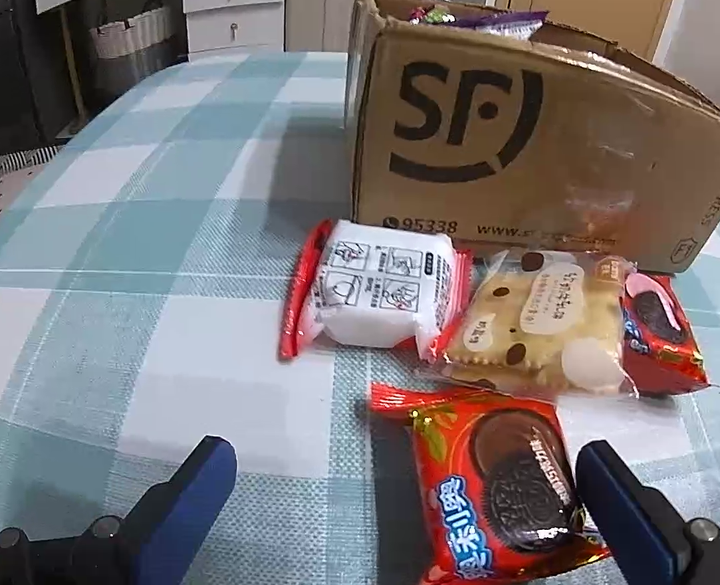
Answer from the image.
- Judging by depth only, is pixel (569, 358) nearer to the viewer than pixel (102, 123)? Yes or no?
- Yes.
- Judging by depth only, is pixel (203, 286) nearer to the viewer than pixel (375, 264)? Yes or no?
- No.
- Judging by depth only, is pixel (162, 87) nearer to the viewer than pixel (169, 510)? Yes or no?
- No.
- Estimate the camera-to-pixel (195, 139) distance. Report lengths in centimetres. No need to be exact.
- 27 cm.
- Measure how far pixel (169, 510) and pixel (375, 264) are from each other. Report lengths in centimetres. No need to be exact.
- 11 cm.
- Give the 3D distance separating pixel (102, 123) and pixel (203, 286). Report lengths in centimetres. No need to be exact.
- 28 cm.
